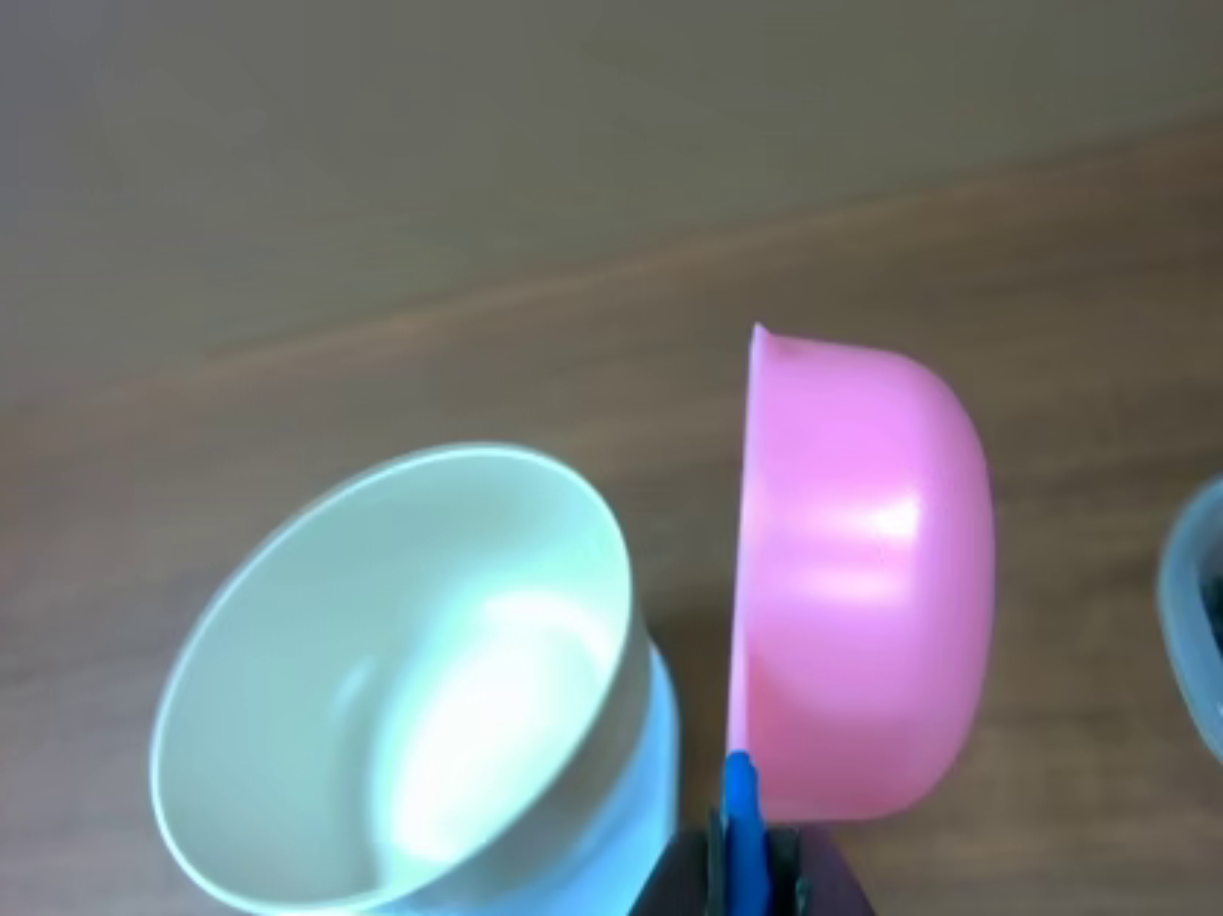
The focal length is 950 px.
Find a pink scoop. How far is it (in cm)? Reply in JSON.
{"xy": [867, 507], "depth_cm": 10.0}
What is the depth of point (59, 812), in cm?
43.6
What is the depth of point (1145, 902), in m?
0.295
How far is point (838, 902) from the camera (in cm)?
7.5
